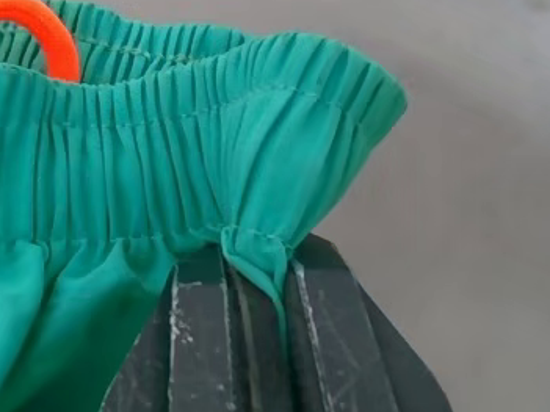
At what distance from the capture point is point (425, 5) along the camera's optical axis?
0.868 feet

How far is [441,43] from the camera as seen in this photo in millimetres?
253

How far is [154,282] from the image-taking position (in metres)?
0.097

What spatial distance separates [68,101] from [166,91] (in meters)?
0.016

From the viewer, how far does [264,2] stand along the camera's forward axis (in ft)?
0.699

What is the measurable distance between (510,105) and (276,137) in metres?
0.188

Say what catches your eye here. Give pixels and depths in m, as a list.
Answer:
- gathered waistband (83, 151): 0.099 m

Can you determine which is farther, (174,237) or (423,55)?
(423,55)

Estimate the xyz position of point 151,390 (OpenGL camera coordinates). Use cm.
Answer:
(-1.3, -1.9, -6.1)

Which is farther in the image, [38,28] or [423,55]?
[423,55]

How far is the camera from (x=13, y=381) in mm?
85

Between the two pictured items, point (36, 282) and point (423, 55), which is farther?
point (423, 55)

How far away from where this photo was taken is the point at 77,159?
98 millimetres

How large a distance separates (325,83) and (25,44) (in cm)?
6.5

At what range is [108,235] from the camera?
98 mm

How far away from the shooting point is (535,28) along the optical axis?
0.981ft

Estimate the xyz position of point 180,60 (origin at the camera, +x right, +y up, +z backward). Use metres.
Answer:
(-0.019, 0.030, -0.125)

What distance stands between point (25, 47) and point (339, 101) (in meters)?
0.067
